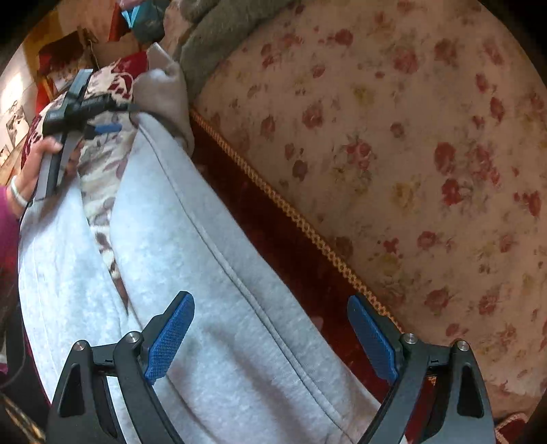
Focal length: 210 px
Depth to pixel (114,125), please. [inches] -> It's about 11.6 inches away.
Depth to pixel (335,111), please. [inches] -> It's about 6.5 inches away.
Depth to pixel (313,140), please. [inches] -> It's about 7.4 inches away.
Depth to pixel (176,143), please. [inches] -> It's about 9.1 inches away.
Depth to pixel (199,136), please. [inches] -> It's about 11.9 inches away.
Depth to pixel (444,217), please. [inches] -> It's about 4.9 inches away.
